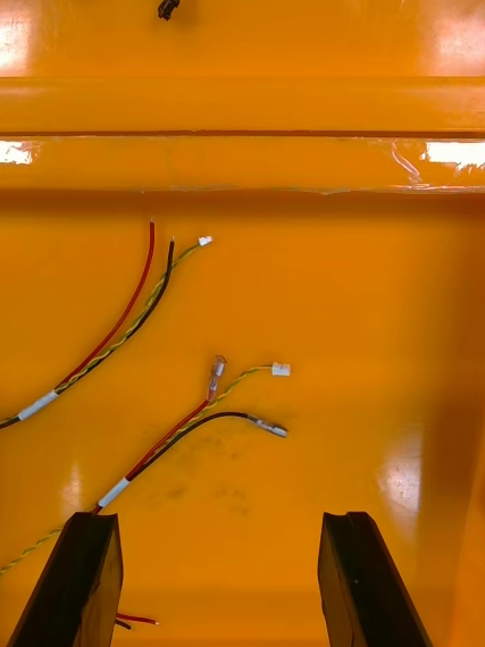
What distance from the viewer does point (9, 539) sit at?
251 mm

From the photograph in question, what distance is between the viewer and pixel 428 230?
0.208 m

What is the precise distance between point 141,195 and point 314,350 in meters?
0.110

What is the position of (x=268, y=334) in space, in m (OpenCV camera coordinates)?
(0.012, 0.005, 0.219)

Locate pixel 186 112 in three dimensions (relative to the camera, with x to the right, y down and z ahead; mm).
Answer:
(-16, -62, 129)

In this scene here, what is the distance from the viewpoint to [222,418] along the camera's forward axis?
232mm

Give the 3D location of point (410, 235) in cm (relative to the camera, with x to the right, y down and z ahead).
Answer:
(7.7, -4.1, 20.8)

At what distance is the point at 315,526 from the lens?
256mm

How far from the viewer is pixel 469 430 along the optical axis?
241mm

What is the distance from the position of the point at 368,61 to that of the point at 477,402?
0.566ft

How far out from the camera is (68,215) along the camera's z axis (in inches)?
7.77

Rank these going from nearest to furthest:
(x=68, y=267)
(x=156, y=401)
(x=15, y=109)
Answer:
(x=15, y=109), (x=68, y=267), (x=156, y=401)

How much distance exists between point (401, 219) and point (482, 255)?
43 mm

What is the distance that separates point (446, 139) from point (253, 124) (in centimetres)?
5.8

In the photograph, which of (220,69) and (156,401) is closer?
(220,69)

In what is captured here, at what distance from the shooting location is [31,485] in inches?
9.44

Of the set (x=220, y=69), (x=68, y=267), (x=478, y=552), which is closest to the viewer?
(x=220, y=69)

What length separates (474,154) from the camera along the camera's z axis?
136 millimetres

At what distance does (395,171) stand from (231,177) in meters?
0.050

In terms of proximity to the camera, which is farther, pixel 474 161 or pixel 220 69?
pixel 220 69

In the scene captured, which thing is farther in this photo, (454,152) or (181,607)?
(181,607)

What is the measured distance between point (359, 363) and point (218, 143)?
137 mm

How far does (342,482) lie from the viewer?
24.8 cm
